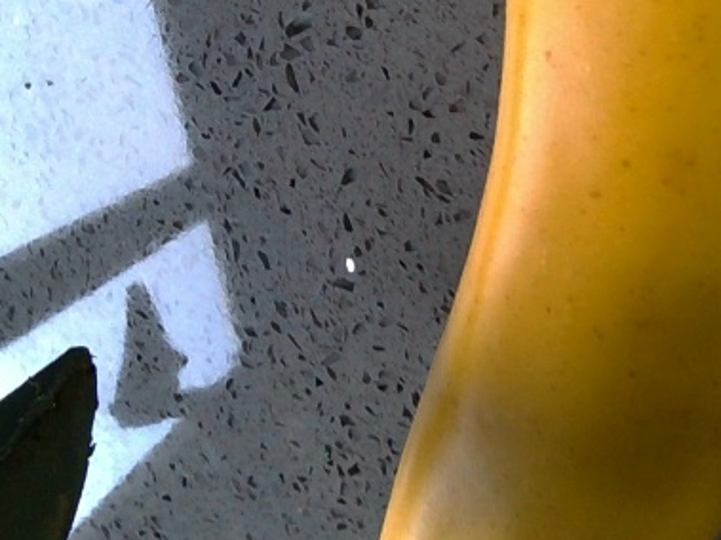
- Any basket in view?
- nope
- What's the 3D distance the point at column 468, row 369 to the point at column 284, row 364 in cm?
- approximately 5.5 centimeters
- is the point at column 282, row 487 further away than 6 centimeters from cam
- yep
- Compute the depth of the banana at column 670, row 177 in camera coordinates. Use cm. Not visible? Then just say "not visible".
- approximately 6.7 centimeters
